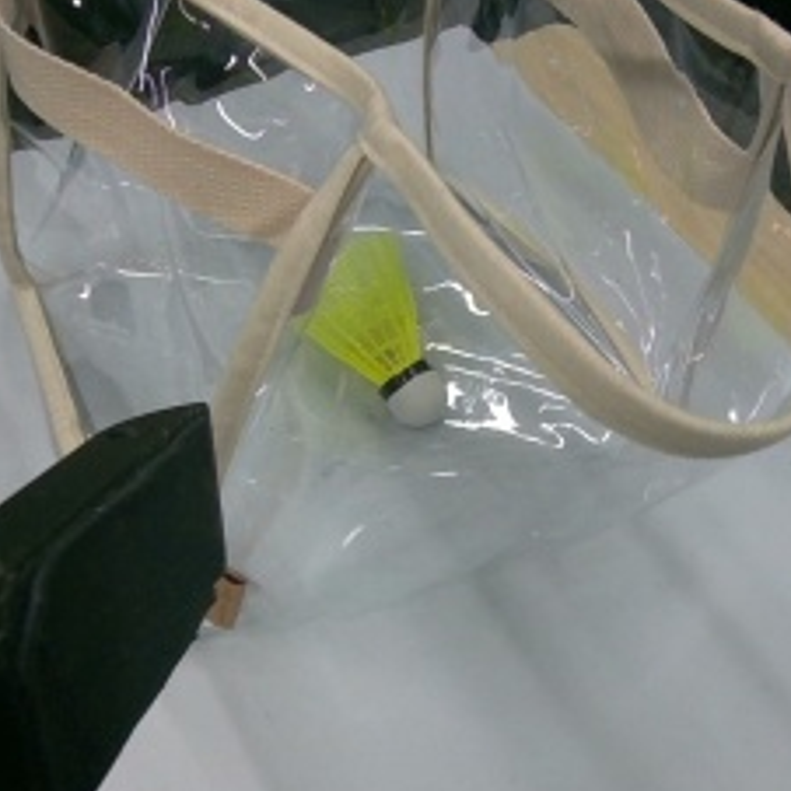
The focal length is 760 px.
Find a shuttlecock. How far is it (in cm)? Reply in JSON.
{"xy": [365, 316], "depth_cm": 34.7}
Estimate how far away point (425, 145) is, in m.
0.44
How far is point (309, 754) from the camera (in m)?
0.27
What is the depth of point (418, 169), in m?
0.17
